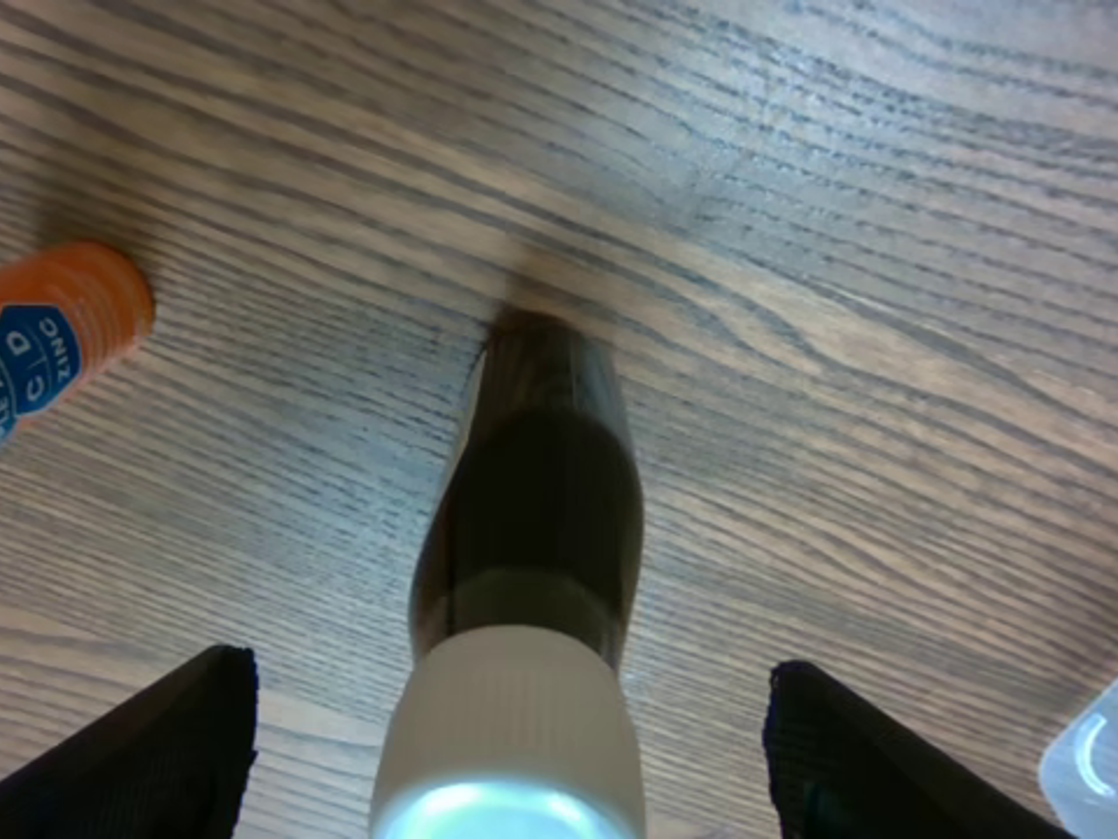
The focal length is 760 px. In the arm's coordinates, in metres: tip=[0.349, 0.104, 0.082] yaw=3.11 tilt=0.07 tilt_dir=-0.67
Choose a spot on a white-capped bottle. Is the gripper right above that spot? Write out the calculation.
White-capped bottle: pixel (529, 586)
Going straight down, the gripper lands at: (529, 414)
Error right in the picture ≈ 0.003 m
Error up in the picture ≈ 0.015 m (measured in the arm's xy plane; from this camera angle, the point appears below the landing spot)
Picture right, in the arm's axes = (cos(yaw), sin(yaw)) = (cos(3.11), sin(3.11)) = (-1.000, 0.032)
Picture up, in the arm's axes = (-sin(yaw), cos(yaw)) = (-0.032, -1.000)
Move = error right × picture right + error up × picture up = 0.003 × (-1.000, 0.032) + 0.015 × (-0.032, -1.000) = (-0.003, -0.015) m
New position = tip + move = (0.349, 0.104) + (-0.003, -0.015) = (0.346, 0.089) m
Length of the move = √((-0.003)² + (-0.015)²) = 0.015 m
Lined up (within 0.02 m)? 0.015 < 0.02, so yes
